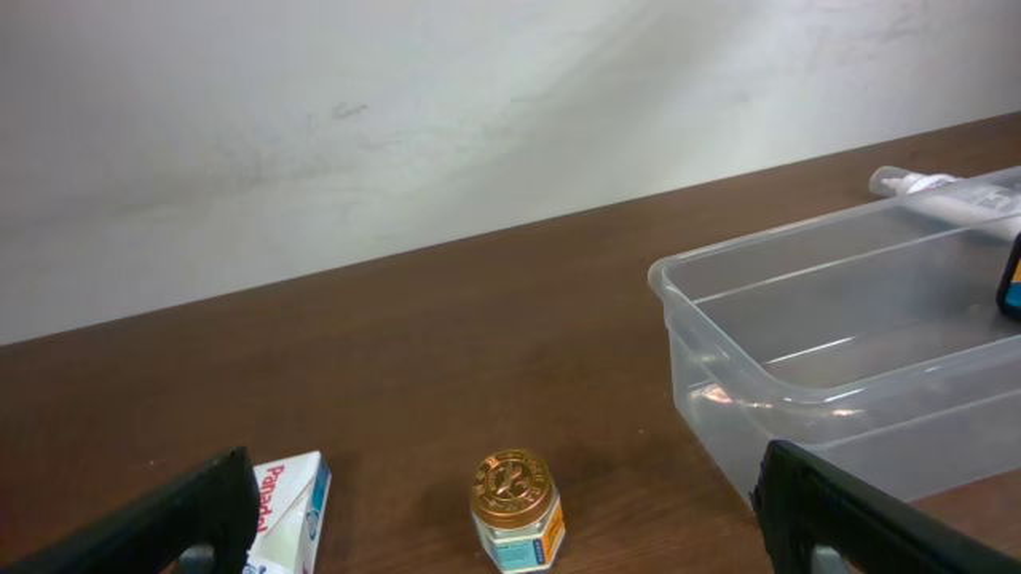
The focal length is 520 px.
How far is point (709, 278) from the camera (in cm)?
30.4
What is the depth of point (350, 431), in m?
0.37
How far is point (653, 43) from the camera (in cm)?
57.3
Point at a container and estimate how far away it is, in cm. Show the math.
Location: (516, 496)
Edges: (473, 520), (558, 503)
Span in pixels = sqrt((558 - 473)**2 + (520 - 503)**2) = 87 px
Actual span ~ 4.0 cm
Distance from the camera = focal length * actual span / span in pixels = 520 * 4.0 / 87 = 23.9 cm
